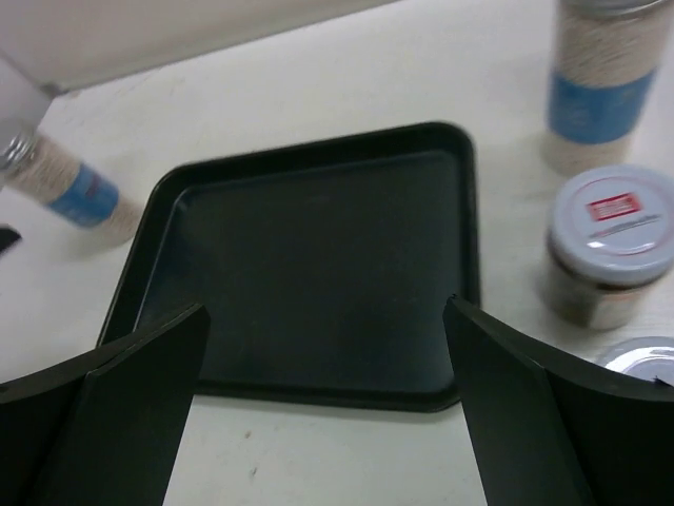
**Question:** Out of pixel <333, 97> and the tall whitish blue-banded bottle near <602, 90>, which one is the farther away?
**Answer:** pixel <333, 97>

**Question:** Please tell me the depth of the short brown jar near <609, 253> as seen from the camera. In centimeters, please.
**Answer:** 19.5 cm

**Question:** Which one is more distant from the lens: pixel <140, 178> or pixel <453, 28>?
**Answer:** pixel <140, 178>

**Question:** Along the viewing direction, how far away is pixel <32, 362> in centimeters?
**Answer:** 44.1 cm

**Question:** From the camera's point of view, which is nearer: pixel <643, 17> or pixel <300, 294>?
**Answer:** pixel <643, 17>

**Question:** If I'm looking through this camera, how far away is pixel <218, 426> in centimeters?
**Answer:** 33.1 cm

